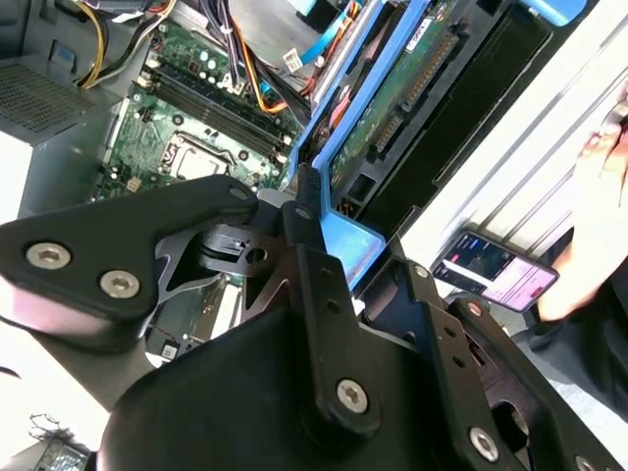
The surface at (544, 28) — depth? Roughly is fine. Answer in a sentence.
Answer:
From the viewpoint of this photo, the surface at (544, 28) is 4 inches away.
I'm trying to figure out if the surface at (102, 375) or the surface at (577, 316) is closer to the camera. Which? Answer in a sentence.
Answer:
Looking at the surface at (102, 375) and the surface at (577, 316), what sits nearer the lens is the surface at (102, 375).
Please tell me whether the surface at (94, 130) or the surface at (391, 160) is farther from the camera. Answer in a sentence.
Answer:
Seen from the camera, of the surface at (94, 130) and the surface at (391, 160) the further one is the surface at (94, 130).
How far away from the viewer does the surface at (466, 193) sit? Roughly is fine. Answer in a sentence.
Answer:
The camera sees the surface at (466, 193) at a depth of 18 inches.
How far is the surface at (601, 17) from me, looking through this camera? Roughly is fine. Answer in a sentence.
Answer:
The estimated depth of the surface at (601, 17) from the camera is 14 inches.
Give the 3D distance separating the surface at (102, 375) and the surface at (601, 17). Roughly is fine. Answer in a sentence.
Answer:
In the real scene, the surface at (102, 375) and the surface at (601, 17) are separated by 19 inches, point to point.
